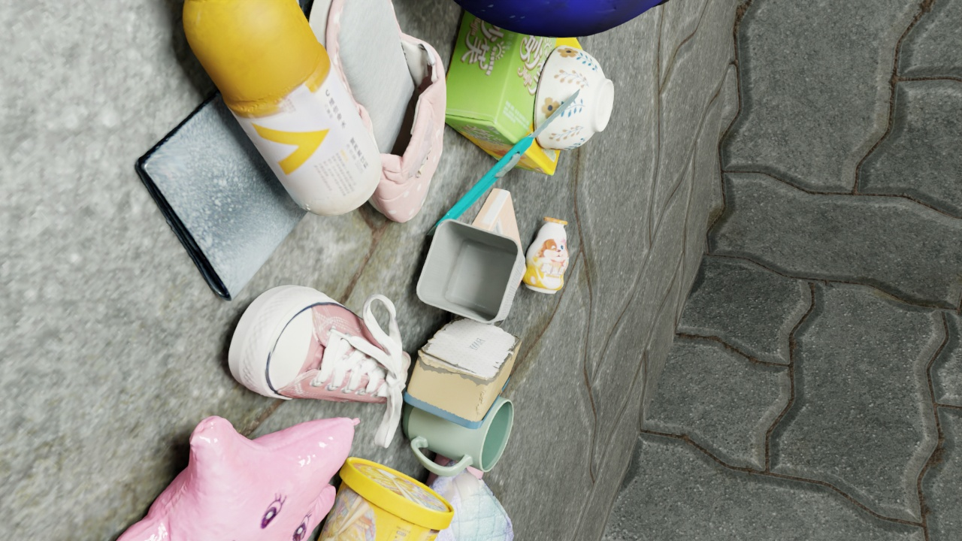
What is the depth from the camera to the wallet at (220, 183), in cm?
45.4
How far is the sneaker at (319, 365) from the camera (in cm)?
57.2
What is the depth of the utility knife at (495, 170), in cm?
71.5
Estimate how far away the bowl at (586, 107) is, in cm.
75.6
